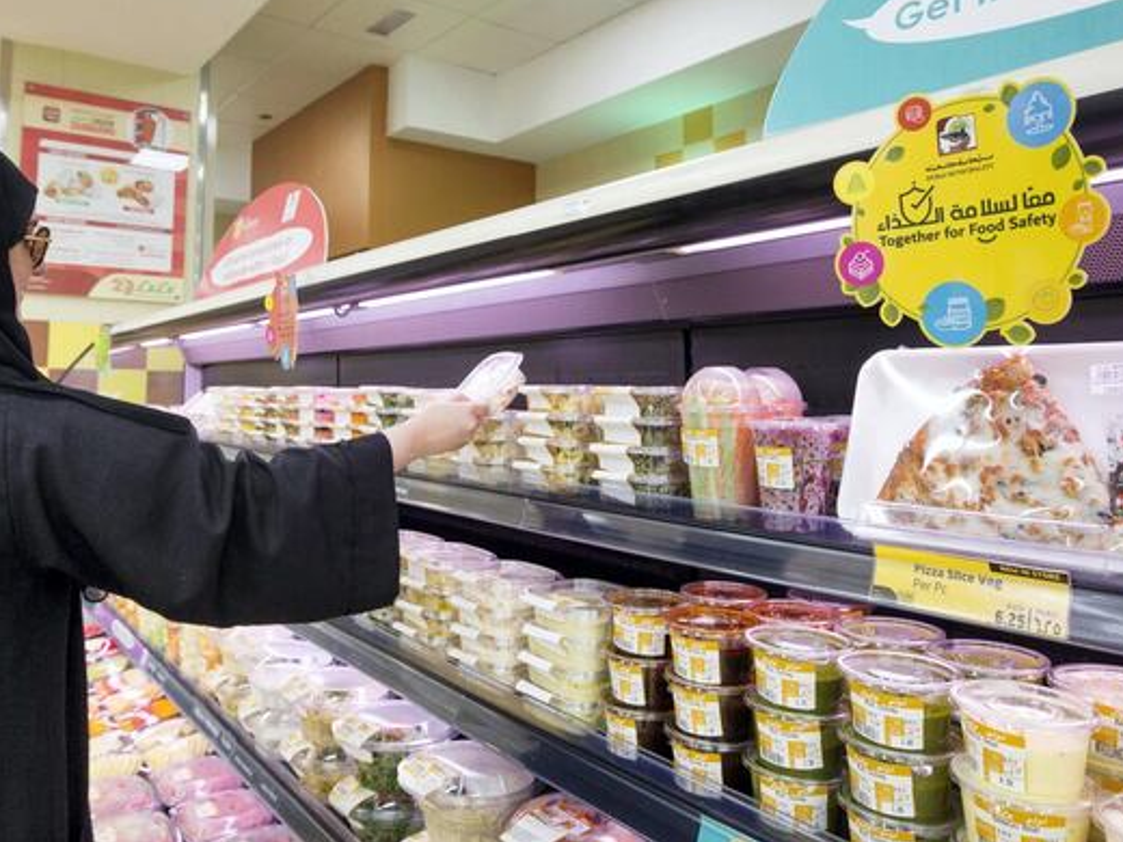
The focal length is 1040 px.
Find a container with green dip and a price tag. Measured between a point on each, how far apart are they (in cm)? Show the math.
Container with green dip: at (899, 698), depth ≈ 73.5 cm
Price tag: at (977, 590), depth ≈ 62.0 cm
Offset in the image plane ≈ 10.2 cm
Depth offset = 73.5 - 62.0 = 11.5 cm
Total distance = sqrt(offset in the image plane^2 + depth offset^2) = sqrt(10.2^2 + 11.5^2) = 15.4 cm
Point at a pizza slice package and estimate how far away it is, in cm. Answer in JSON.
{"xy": [1018, 447], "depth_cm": 77.2}
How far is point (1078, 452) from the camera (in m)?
0.747
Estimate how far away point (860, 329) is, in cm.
103.8
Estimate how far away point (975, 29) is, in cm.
89.5
